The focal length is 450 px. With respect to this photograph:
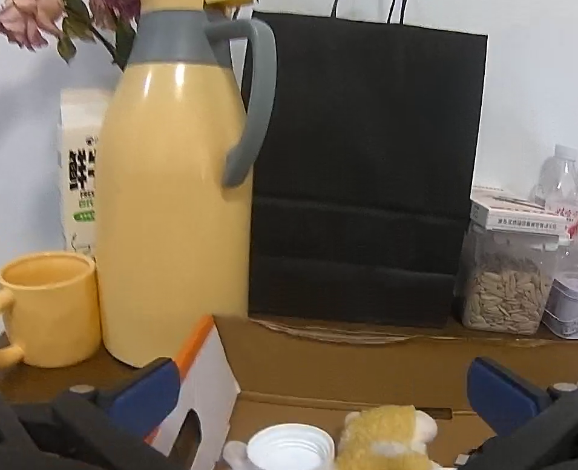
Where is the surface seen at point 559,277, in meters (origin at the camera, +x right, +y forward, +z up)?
(0.336, 0.491, -0.052)

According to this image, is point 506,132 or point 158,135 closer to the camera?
point 158,135

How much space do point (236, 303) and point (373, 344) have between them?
129 millimetres

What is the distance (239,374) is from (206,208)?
0.127 metres

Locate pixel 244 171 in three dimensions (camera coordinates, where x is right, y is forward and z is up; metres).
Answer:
(-0.033, 0.332, 0.047)

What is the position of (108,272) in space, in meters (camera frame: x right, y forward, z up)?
(-0.151, 0.355, -0.030)

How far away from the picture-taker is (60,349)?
13.60 inches

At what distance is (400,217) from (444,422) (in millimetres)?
224

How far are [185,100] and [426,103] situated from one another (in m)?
0.247

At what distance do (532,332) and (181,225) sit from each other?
40.7 centimetres

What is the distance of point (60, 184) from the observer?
1.379 feet

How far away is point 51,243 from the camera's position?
0.629 metres

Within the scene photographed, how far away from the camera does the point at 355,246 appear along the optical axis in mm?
479

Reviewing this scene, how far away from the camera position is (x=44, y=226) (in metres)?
0.623

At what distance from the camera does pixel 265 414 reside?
0.315 metres

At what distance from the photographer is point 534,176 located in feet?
1.811

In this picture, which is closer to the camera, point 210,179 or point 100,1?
point 210,179

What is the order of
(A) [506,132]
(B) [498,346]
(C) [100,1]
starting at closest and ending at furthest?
(B) [498,346] → (C) [100,1] → (A) [506,132]

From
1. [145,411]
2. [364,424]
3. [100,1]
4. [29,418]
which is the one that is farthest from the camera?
[100,1]

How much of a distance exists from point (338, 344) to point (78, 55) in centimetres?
53.3

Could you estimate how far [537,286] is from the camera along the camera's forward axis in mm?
452

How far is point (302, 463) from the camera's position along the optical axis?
0.190 metres

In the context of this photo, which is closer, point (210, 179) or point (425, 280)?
point (210, 179)
